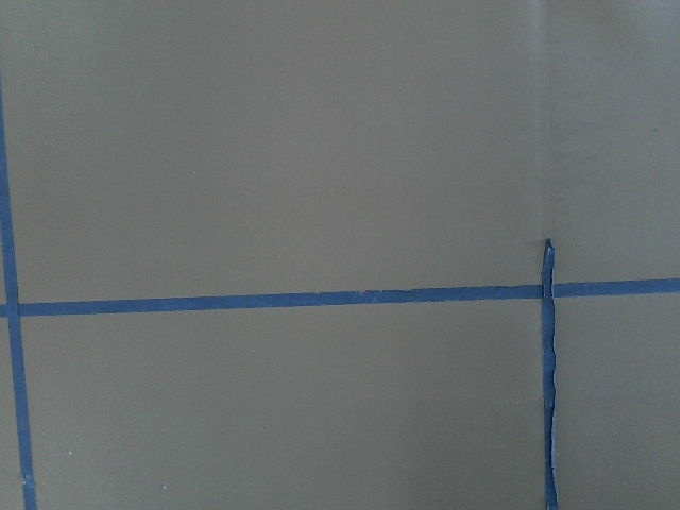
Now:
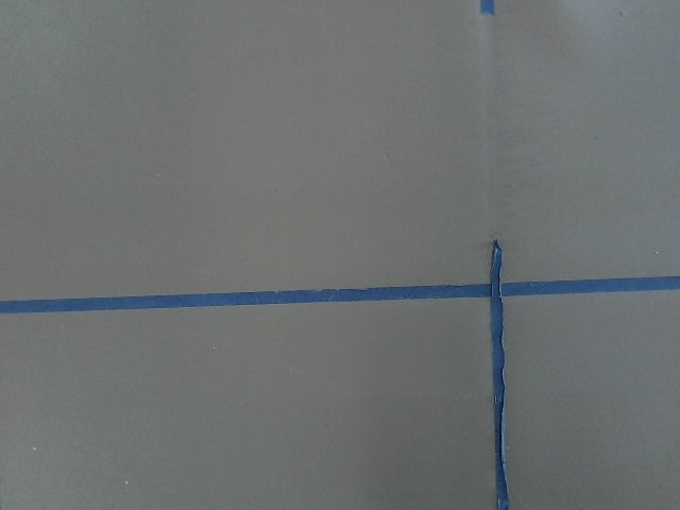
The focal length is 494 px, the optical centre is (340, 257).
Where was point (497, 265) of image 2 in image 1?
[550, 265]
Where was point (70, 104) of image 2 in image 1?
[100, 98]
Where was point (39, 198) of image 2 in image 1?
[70, 196]
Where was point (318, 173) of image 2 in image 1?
[360, 169]
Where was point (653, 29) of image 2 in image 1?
out of view
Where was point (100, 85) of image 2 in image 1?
[131, 78]
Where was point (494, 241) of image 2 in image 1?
[547, 240]
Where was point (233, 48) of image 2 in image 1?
[270, 37]
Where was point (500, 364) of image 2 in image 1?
[552, 368]
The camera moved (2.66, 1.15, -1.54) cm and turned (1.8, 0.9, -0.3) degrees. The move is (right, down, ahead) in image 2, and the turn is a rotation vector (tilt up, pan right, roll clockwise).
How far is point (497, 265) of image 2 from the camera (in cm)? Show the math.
Same point in image 1: (550, 265)
Lens distortion: small
With the camera's turn undone = (550, 265) rotated by (-1.8, -0.9, 0.3) degrees = (541, 282)
Shift in x = 541 − 497 = 44 px
Pixels from centre = 541 − 340 = 201 px
Depth = (focal length × move right − pixels from centre × move ahead) / shift = (494 × 2.66 − 201 × (-1.54)) / 44 = (1314.04 − (-309.54)) / 44 = 1623.58 / 44 = 36.9 cm
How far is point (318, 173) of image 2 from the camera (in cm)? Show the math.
Same point in image 1: (360, 169)
Lens distortion: small
With the camera's turn undone = (360, 169) rotated by (-1.8, -0.9, 0.3) degrees = (353, 185)
Shift in x = 353 − 318 = 35 px
Pixels from centre = 353 − 340 = 13 px
Depth = (focal length × move right − pixels from centre × move ahead) / shift = (494 × 2.66 − 13 × (-1.54)) / 35 = (1314.04 − (-20.02)) / 35 = 1334.06 / 35 = 38.1 cm
